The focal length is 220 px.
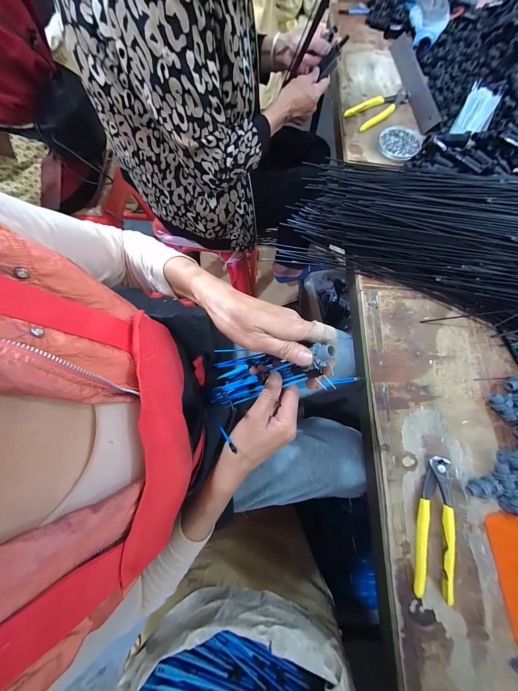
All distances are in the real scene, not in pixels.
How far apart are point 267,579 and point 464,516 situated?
0.34 metres

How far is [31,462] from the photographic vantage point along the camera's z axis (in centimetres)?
14.6

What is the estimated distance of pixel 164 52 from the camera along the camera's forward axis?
1.111ft

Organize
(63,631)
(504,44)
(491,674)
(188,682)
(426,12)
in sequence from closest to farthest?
(63,631)
(491,674)
(188,682)
(504,44)
(426,12)

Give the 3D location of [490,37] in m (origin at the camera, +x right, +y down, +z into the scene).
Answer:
(0.521, -0.692, 0.505)

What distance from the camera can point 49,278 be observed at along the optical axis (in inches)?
6.70

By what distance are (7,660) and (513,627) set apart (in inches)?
19.50

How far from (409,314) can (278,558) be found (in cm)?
55.5

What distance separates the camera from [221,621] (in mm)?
303

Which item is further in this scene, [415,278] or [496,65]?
[496,65]

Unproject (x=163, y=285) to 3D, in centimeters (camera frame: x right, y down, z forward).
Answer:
(-13.5, -8.4, 31.5)

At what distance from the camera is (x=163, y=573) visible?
0.27m

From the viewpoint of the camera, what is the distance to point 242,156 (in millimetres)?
487

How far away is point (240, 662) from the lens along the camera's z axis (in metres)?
0.36

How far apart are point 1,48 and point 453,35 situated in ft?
3.33

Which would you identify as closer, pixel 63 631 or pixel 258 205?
pixel 63 631

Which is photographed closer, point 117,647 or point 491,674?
point 491,674

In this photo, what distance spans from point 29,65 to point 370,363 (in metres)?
0.95

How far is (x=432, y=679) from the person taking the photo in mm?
258

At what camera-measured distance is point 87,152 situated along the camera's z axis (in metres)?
0.65

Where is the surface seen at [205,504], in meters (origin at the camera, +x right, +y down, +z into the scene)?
(-0.060, 0.180, 0.254)

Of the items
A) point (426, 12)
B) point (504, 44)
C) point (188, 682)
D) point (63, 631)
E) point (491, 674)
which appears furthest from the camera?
point (426, 12)

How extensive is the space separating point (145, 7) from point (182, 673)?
987mm
